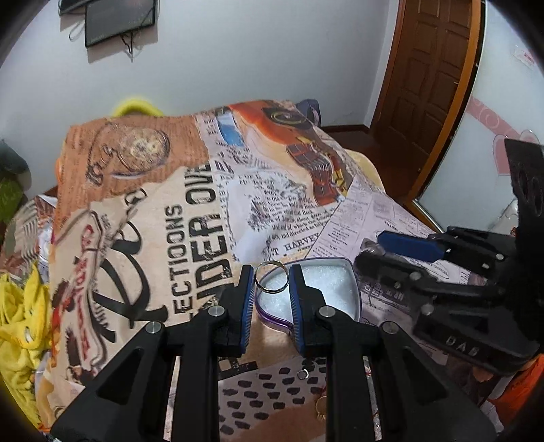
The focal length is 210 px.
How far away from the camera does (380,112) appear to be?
64.63 inches

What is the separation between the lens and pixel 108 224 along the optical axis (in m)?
0.272

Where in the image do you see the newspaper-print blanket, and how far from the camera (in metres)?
(190,218), 0.243 metres

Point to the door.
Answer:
[425, 75]

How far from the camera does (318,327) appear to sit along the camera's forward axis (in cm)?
7.1

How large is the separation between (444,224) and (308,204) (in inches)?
44.63

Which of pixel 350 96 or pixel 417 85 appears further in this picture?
pixel 350 96

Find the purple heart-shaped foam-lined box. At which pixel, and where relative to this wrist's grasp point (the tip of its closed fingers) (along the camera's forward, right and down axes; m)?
[335, 286], offset (0.055, 0.060, 0.029)

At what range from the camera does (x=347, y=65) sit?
4.234 feet

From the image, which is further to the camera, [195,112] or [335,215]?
[195,112]

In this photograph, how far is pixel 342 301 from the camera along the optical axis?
175 millimetres

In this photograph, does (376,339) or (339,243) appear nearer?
(376,339)

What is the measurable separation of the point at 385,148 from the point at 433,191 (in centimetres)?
97.9

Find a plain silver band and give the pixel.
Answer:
(272, 277)

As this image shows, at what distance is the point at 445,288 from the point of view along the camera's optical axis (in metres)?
0.077

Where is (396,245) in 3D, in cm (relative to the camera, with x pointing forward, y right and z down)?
(14.6, 10.0, 2.1)

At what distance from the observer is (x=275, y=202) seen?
284 mm

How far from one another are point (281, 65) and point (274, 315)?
1457 millimetres

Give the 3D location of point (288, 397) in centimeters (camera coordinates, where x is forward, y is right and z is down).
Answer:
(13.0, 1.3, 15.3)

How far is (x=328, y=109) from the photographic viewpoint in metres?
1.574

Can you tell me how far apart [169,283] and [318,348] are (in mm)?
182
